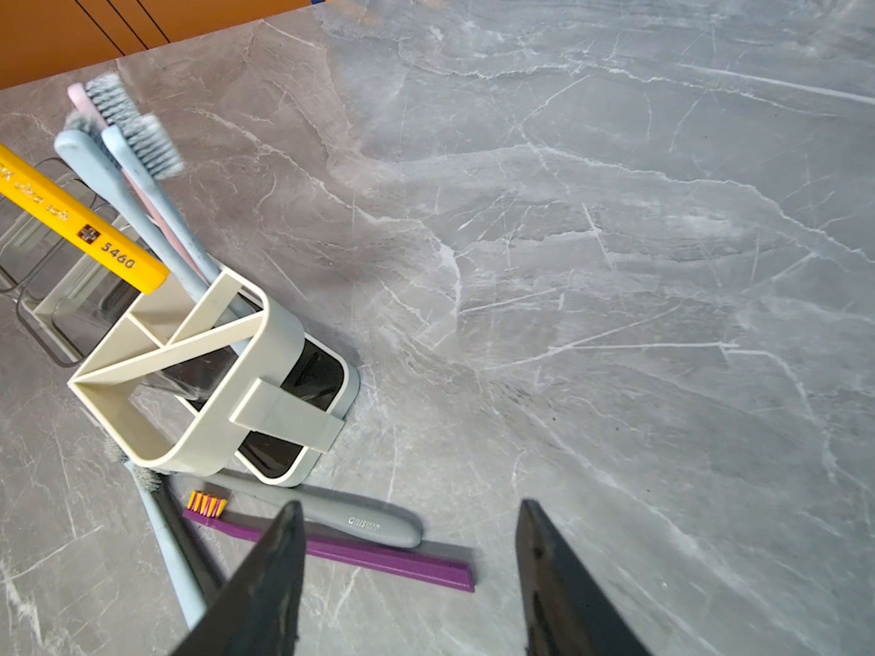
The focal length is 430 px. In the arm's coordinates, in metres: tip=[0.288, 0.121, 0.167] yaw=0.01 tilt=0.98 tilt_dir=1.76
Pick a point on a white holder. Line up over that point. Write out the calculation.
White holder: at (211, 436)
Going straight down, the gripper lands at: (487, 525)
Gap right in the picture ~ -0.103 m
Gap up in the picture ~ 0.030 m
Picture right, in the arm's axes = (cos(yaw), sin(yaw)) = (cos(0.01), sin(0.01)) = (1.000, 0.010)
Picture up, in the arm's axes = (-sin(yaw), cos(yaw)) = (-0.010, 1.000)
Move = gap right * picture right + gap up * picture up = -0.103 * (1.000, 0.010) + 0.030 * (-0.010, 1.000) = (-0.103, 0.029) m
Goal = tip + move = (0.288, 0.121) + (-0.103, 0.029) = (0.185, 0.150) m
Distance to move = sqrt((-0.103)**2 + 0.029**2) = 0.107 m
Already lined up (within 0.02 m)? 0.107 >= 0.02, so no
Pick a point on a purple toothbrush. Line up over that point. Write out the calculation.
Purple toothbrush: at (376, 557)
Going straight down, the gripper lands at: (487, 525)
Gap right in the picture ~ -0.060 m
Gap up in the picture ~ -0.014 m
Picture right, in the arm's axes = (cos(yaw), sin(yaw)) = (cos(0.01), sin(0.01)) = (1.000, 0.010)
Picture up, in the arm's axes = (-sin(yaw), cos(yaw)) = (-0.010, 1.000)
Move = gap right * picture right + gap up * picture up = -0.060 * (1.000, 0.010) + (-0.014) * (-0.010, 1.000) = (-0.060, -0.015) m
Goal = tip + move = (0.288, 0.121) + (-0.060, -0.015) = (0.228, 0.106) m
Distance to move = sqrt((-0.060)**2 + (-0.015)**2) = 0.062 m
Already lined up (within 0.02 m)? 0.062 >= 0.02, so no
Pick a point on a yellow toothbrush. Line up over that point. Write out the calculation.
Yellow toothbrush: at (12, 179)
Going straight down, the gripper lands at: (487, 525)
Gap right in the picture ~ -0.129 m
Gap up in the picture ~ 0.093 m
Picture right, in the arm's axes = (cos(yaw), sin(yaw)) = (cos(0.01), sin(0.01)) = (1.000, 0.010)
Picture up, in the arm's axes = (-sin(yaw), cos(yaw)) = (-0.010, 1.000)
Move = gap right * picture right + gap up * picture up = -0.129 * (1.000, 0.010) + 0.093 * (-0.010, 1.000) = (-0.130, 0.092) m
Goal = tip + move = (0.288, 0.121) + (-0.130, 0.092) = (0.158, 0.213) m
Distance to move = sqrt((-0.130)**2 + 0.092**2) = 0.159 m
Already lined up (within 0.02 m)? 0.159 >= 0.02, so no
